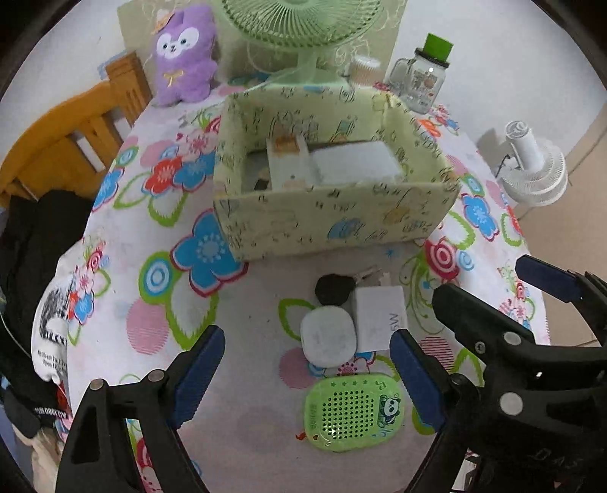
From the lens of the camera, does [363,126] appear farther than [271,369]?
Yes

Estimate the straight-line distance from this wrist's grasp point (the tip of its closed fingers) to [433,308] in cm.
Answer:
7.1

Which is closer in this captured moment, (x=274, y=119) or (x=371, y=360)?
(x=371, y=360)

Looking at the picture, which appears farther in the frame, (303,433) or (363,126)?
(363,126)

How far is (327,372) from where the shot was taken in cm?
19.2

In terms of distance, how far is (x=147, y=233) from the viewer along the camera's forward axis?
0.227m

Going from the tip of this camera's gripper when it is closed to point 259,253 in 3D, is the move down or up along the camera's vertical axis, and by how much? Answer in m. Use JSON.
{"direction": "up", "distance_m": 0.045}

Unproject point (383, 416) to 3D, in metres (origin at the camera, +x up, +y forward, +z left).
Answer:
(-0.137, 0.170, -0.070)

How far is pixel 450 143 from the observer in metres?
0.347

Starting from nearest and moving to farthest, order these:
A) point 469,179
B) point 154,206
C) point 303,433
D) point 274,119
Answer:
1. point 303,433
2. point 274,119
3. point 154,206
4. point 469,179

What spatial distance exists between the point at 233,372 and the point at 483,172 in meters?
0.511

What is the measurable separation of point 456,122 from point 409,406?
0.589 meters

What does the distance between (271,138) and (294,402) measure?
0.907 ft

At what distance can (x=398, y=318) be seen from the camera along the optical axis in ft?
0.617

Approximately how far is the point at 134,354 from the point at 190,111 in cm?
40.4

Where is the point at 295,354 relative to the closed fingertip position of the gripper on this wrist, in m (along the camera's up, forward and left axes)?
(-0.044, 0.066, 0.009)

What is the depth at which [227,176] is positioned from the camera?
0.490 feet

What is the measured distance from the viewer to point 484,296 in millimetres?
231

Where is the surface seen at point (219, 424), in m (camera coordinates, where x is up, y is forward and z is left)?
(-0.145, 0.165, 0.079)

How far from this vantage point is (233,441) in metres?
0.160

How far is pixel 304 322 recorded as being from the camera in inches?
7.61

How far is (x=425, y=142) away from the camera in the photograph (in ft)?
0.611

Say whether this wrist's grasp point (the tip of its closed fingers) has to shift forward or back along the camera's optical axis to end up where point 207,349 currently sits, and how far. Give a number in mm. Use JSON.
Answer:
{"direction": "back", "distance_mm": 37}

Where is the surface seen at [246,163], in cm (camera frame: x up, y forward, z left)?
(12.2, 25.6, 7.1)

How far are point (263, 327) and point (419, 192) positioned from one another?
173mm

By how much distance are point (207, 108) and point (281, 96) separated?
0.226 metres

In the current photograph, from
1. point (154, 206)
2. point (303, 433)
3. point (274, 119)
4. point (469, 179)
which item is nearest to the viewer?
point (303, 433)
